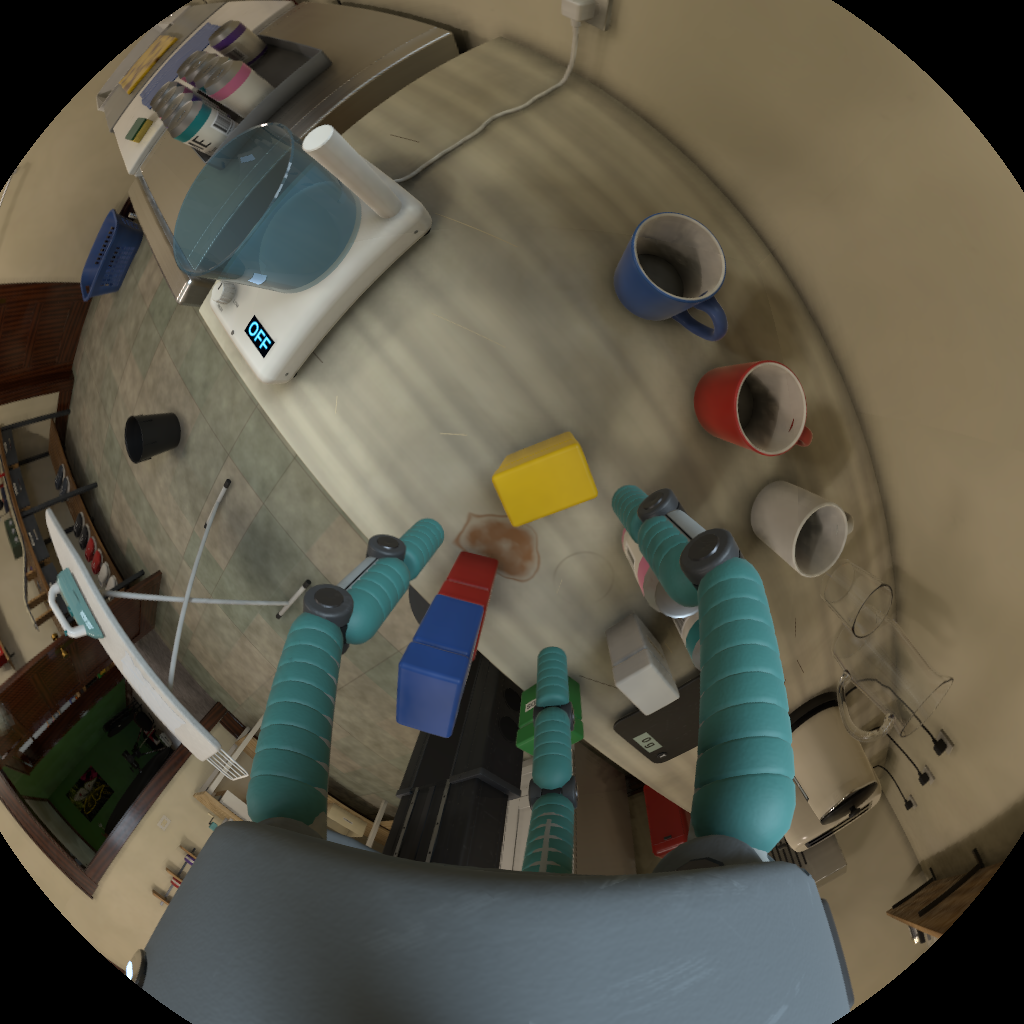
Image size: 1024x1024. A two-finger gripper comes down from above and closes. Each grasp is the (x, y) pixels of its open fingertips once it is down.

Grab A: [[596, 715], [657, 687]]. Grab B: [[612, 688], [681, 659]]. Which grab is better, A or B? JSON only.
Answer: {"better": "B", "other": "finger_hits_object"}

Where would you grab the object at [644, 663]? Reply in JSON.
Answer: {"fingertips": [[614, 690], [674, 651]]}

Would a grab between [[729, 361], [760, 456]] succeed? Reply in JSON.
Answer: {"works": true}

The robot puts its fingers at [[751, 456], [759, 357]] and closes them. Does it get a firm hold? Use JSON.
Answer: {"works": true}

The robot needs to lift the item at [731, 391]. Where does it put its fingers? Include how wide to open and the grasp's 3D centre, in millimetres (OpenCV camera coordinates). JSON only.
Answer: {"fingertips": [[750, 456], [755, 356]], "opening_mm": 90, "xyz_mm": [214, -93, 263]}

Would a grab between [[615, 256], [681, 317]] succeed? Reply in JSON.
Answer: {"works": true}

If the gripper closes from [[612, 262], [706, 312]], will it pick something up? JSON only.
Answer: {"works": true}

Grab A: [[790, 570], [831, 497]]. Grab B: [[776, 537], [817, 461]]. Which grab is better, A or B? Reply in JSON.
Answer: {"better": "A", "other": "finger_hits_object"}

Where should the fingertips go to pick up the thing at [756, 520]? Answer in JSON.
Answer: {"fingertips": [[784, 566], [824, 492]]}

